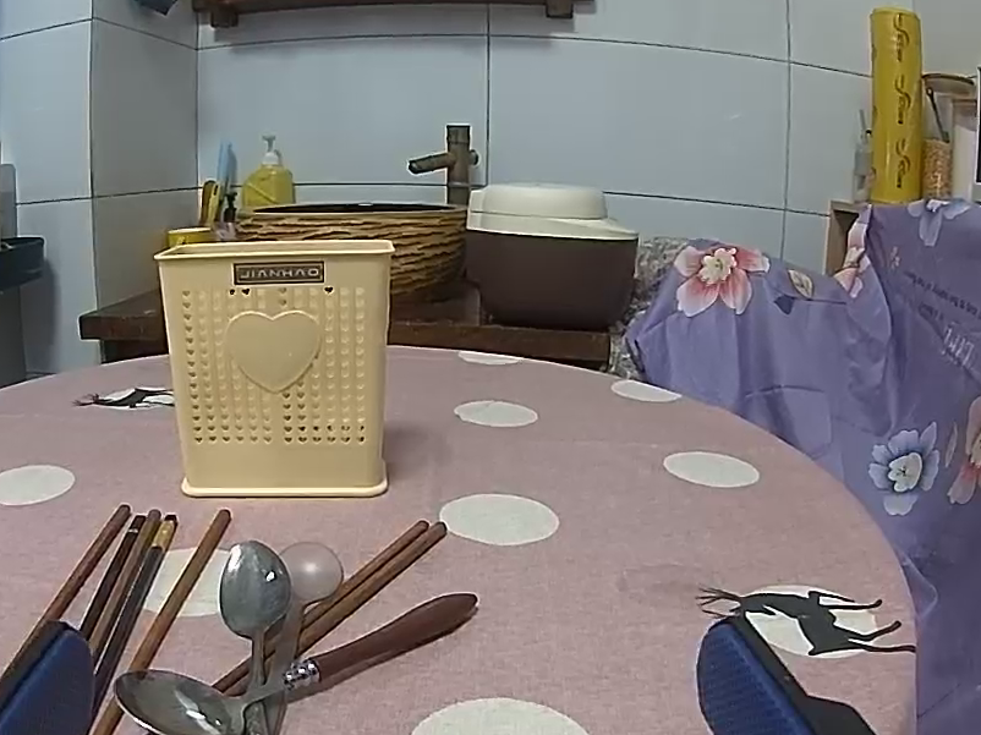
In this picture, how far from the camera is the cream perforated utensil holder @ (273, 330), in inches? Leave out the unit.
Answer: 17.4
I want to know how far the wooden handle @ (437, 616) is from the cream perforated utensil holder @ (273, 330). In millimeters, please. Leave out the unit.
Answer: 200
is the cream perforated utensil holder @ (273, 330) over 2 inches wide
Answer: Yes.
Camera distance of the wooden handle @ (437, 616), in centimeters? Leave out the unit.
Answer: 33.1
